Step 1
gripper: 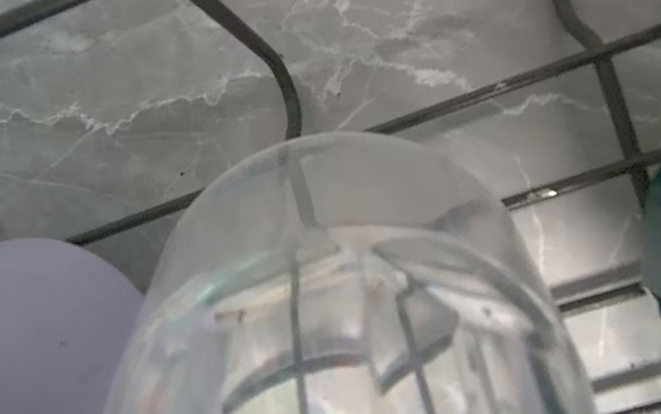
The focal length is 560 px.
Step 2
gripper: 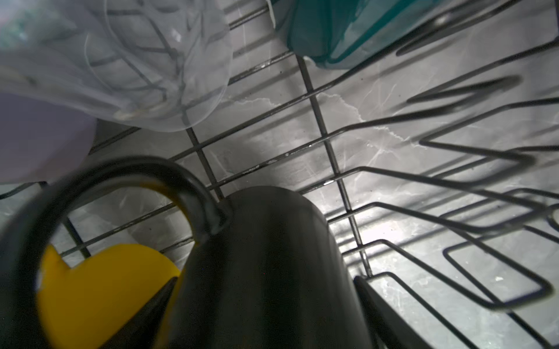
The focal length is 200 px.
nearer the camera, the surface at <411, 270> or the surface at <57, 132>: The surface at <57, 132>.
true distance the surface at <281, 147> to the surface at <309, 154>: 0.021 m.
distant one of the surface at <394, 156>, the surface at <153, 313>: The surface at <394, 156>.
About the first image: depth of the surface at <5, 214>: 0.189 m.
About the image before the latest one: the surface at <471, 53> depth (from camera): 0.155 m.
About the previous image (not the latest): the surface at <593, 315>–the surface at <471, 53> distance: 0.075 m.
